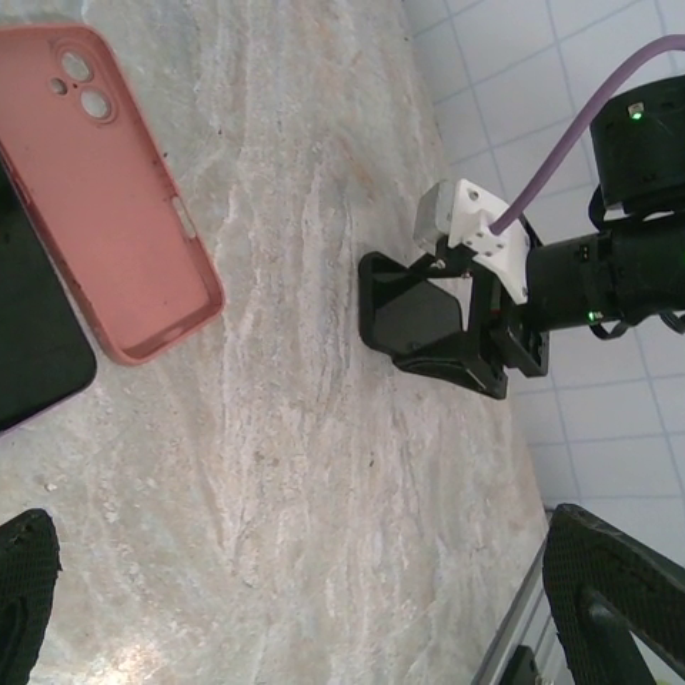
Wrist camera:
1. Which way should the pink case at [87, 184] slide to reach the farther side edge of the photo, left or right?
Right.
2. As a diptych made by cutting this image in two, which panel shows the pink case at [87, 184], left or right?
Left.
